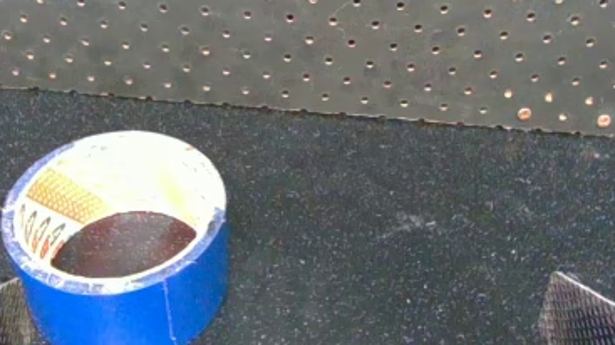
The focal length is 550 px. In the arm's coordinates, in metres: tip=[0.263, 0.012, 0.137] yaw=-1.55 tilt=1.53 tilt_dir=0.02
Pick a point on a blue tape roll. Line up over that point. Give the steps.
Blue tape roll: at (114, 253)
Spot straight below the gripper: below the picture
Error right in the picture ~ -0.085 m
Error up in the picture ~ 0.106 m
Picture right, in the arm's axes = (cos(yaw), sin(yaw)) = (cos(-1.55), sin(-1.55)) = (0.021, -1.000)
Picture up, in the arm's axes = (-sin(yaw), cos(yaw)) = (1.000, 0.021)
Move = error right * picture right + error up * picture up = -0.085 * (0.021, -1.000) + 0.106 * (1.000, 0.021) = (0.104, 0.087) m
New position = tip + move = (0.263, 0.012) + (0.104, 0.087) = (0.367, 0.099) m
Length of the move = sqrt(0.104**2 + 0.087**2) = 0.136 m
Lined up to begin with (within 0.02 m)? 0.136 >= 0.02, so no
